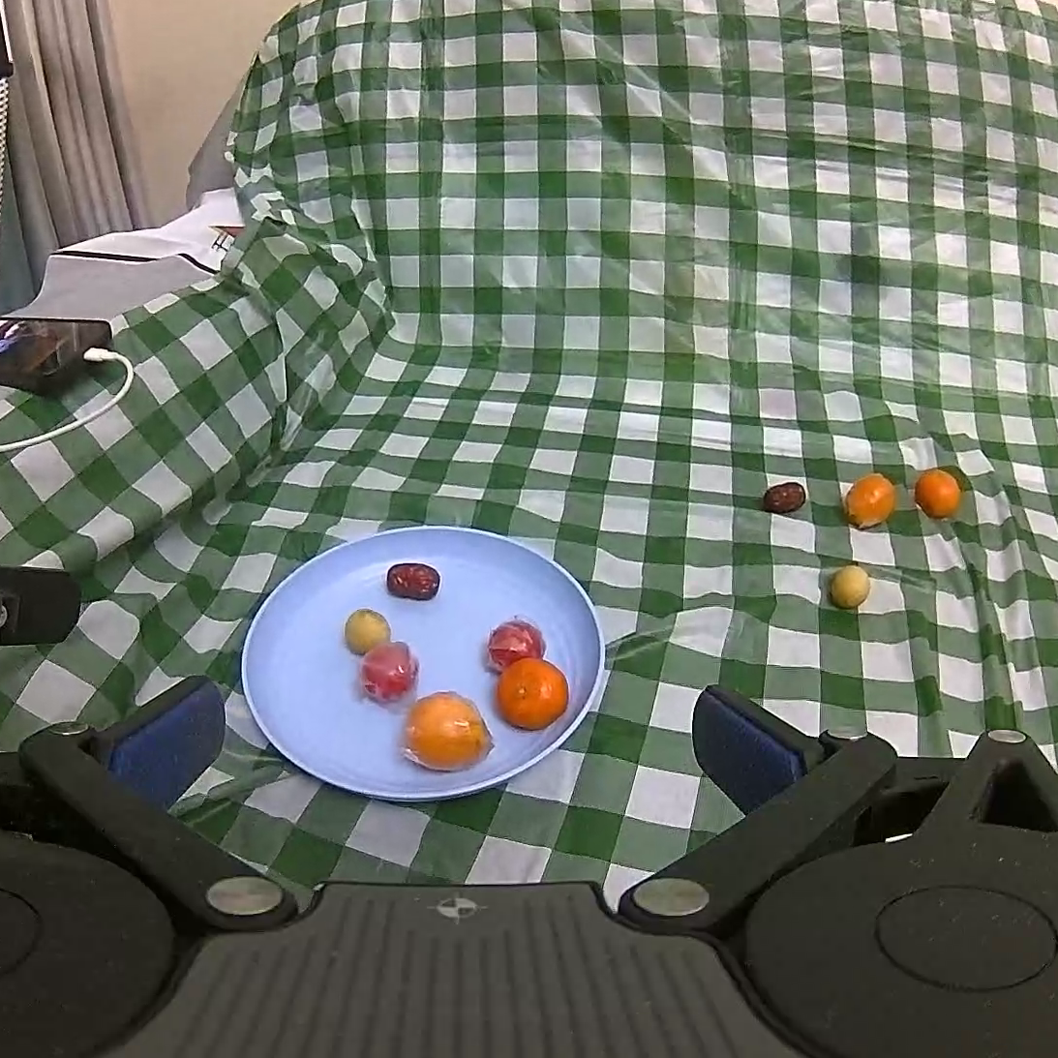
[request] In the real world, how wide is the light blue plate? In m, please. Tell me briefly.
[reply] roughly 0.194 meters
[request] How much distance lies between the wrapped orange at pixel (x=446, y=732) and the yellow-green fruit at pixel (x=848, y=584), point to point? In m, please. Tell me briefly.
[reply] About 0.265 meters.
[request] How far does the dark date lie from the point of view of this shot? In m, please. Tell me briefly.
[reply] Approximately 0.436 meters.
